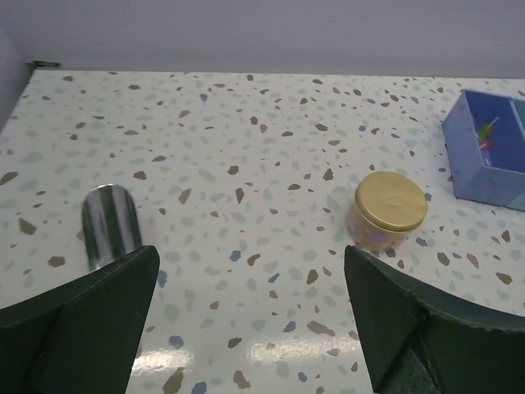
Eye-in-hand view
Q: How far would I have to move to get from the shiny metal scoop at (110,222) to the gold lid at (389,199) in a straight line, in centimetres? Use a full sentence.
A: The Euclidean distance from the shiny metal scoop at (110,222) to the gold lid at (389,199) measures 31.4 centimetres.
